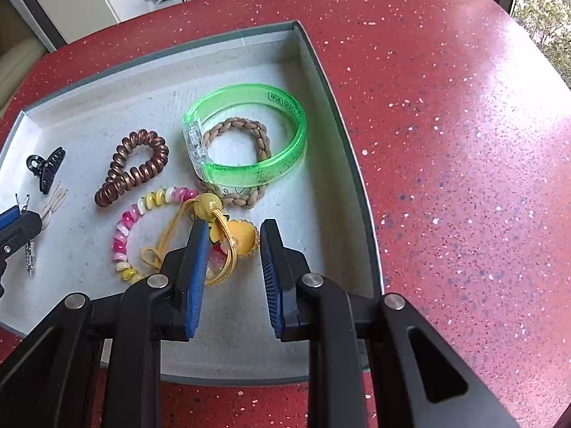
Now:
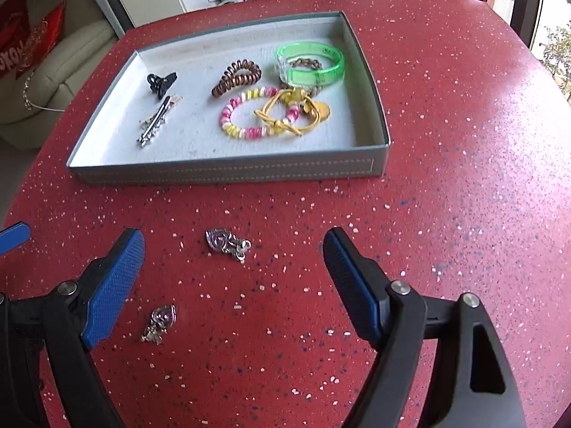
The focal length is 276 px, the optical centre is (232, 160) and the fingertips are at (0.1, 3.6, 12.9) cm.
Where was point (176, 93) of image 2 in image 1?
[63, 181]
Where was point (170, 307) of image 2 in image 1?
out of view
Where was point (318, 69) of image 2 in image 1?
[260, 144]
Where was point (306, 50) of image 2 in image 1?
[240, 97]
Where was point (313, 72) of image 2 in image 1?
[251, 165]
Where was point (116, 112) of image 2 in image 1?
[8, 199]
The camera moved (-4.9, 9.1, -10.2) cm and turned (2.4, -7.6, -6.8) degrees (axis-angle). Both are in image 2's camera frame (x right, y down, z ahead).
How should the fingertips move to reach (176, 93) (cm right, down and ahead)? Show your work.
In image 1: (63, 181)
Lens distortion: significant, but it mostly cancels in the depth
Without the rotation = (63, 181) rotated by (-2.4, 7.6, 6.8) degrees = (108, 174)
Parallax in y = 174 - 93 = 81 px
Pixels from centre = 174 - 160 = 14 px
Depth = (focal length * move down - pixels from centre * move ahead) / parallax = (276 * 9.1 - 14 * (-10.2)) / 81 = (2511.6 - (-142.8)) / 81 = 2654.4 / 81 = 32.8 cm
Right of the camera ≈ -6.8 cm
Down from the camera ≈ -8.2 cm
Offset = (right, down, depth) - fingertips = (-6.8, -8.2, 32.8) - (0.1, 3.6, 12.9) = (-6.9, -11.8, 19.9) cm
Between the fingers? no
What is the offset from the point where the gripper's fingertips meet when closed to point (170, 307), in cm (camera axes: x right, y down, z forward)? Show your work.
In image 1: out of view, so can't triangulate
Depth ≈ 16.8 cm
Right of the camera ≈ -4.3 cm
Down from the camera ≈ 10.2 cm
Offset = (right, down, depth) - fingertips = (-4.3, 10.2, 16.8) - (0.1, 3.6, 12.9) = (-4.4, 6.6, 3.9) cm
Between the fingers? no
